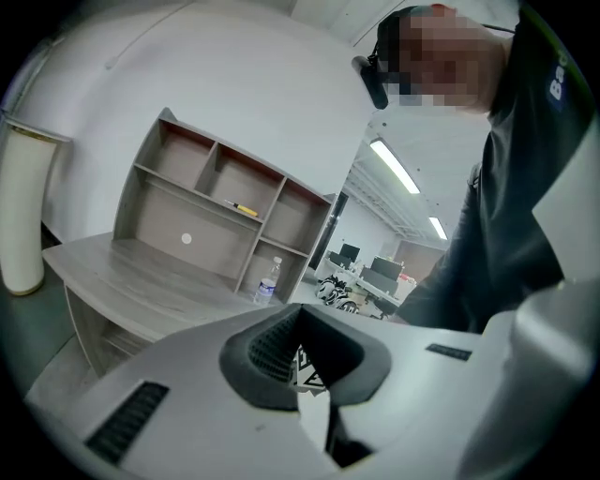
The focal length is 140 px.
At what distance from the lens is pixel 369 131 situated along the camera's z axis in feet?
5.39

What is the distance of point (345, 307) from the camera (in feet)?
6.79

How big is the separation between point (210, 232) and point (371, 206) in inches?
159.69

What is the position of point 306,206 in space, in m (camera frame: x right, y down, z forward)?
(0.027, -0.165, 0.719)

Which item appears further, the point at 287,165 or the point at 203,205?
the point at 287,165

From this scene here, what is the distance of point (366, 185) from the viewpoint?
3140mm

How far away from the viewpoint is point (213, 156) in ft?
1.47

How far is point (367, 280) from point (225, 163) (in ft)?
9.26

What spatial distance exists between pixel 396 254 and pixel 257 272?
5.26m

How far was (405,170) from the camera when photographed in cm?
153.1

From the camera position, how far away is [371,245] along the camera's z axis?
4.28 metres

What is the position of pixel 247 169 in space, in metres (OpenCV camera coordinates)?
(-0.247, -0.320, 0.590)

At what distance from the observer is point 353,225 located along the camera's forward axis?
3949mm

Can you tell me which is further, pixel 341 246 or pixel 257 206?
pixel 341 246

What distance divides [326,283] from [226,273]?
264.3 cm

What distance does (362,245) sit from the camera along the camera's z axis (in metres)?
4.16

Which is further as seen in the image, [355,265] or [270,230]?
[355,265]
